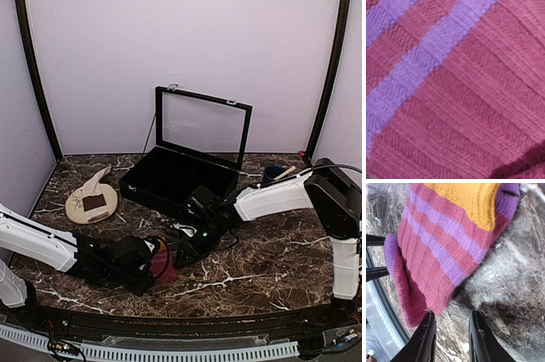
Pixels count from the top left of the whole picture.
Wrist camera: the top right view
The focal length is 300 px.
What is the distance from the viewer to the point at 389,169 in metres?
0.090

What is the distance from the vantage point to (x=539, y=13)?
0.090 metres

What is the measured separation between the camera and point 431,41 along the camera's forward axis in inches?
3.50

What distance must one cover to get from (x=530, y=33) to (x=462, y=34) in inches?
0.85

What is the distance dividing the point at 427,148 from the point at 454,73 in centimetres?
2.4

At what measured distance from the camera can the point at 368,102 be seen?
8.9 cm

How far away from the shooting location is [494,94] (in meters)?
0.090

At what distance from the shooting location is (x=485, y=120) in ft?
0.294

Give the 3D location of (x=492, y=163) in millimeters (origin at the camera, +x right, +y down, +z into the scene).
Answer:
(11, 23, 89)

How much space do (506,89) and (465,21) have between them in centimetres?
2.5

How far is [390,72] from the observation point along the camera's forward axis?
89 mm

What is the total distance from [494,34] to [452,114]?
2.8 centimetres

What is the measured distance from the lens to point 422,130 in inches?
3.50

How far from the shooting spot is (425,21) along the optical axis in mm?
89

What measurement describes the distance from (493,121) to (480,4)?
37mm

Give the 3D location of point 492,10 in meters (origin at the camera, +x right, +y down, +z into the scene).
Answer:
(0.012, -0.025, 0.090)

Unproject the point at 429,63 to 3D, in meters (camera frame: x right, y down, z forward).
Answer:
(-0.008, -0.008, 0.089)
